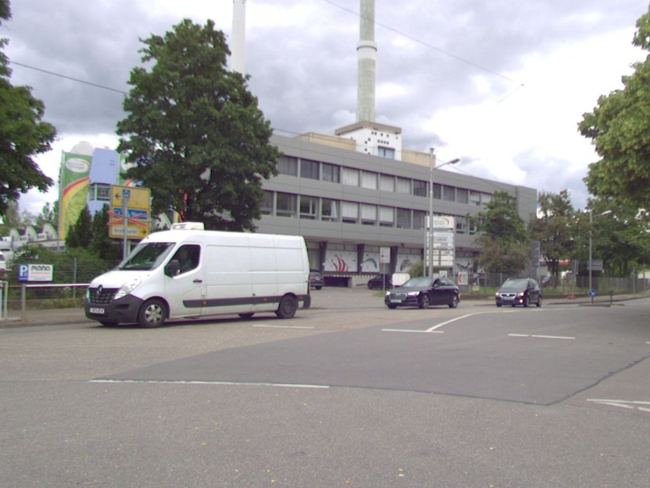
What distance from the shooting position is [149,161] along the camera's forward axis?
25232mm

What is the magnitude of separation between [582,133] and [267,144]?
1444cm

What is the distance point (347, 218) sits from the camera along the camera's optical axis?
189 feet

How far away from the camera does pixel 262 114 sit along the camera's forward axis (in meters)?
26.1

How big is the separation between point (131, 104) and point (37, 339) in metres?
14.9

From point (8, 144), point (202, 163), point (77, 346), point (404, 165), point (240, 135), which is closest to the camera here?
point (77, 346)

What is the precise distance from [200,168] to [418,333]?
46.5 feet

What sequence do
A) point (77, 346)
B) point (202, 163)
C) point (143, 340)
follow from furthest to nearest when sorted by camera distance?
point (202, 163) → point (143, 340) → point (77, 346)

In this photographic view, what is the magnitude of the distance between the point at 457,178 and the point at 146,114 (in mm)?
47704

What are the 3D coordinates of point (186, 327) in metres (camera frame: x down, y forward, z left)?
(1.97, 15.34, 3.30)

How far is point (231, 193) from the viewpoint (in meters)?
24.8

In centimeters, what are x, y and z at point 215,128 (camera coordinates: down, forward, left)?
(-454, 2537, 435)

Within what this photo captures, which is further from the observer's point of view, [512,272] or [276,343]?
[512,272]

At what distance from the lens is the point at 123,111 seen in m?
24.8

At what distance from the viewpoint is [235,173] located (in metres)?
24.9

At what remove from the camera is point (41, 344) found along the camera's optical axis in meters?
11.6

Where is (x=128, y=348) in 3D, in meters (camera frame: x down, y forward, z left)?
(1.75, 11.03, 3.35)

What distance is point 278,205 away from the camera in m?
55.7

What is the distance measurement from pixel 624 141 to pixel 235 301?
1113cm

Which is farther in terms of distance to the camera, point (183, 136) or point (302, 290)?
point (183, 136)

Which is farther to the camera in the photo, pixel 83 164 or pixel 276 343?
pixel 83 164

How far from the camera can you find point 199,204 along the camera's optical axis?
25311 mm

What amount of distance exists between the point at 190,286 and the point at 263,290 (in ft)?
7.86
